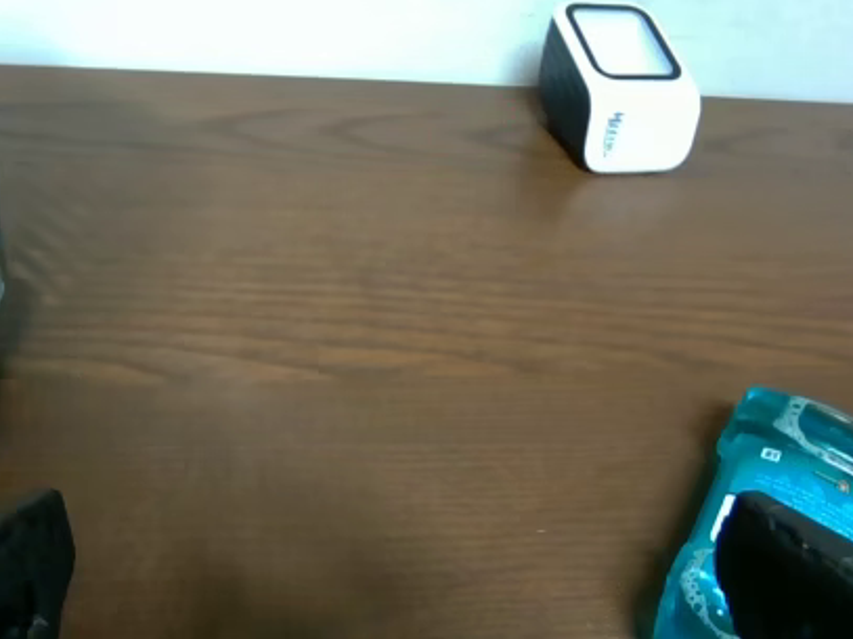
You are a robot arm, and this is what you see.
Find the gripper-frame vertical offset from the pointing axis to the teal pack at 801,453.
down: 0.094 m

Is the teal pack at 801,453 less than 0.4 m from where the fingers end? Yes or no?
yes

